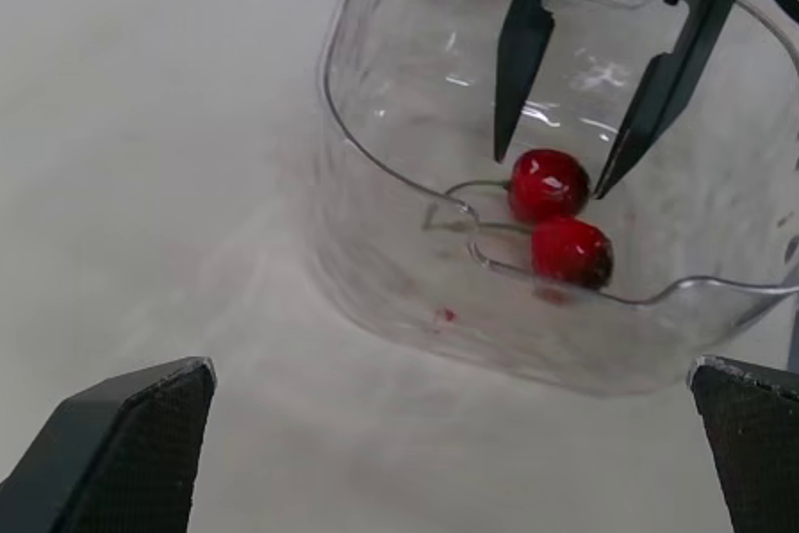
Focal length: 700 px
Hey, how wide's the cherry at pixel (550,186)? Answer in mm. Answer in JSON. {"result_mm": 28}
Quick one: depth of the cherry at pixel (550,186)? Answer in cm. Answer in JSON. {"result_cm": 25}
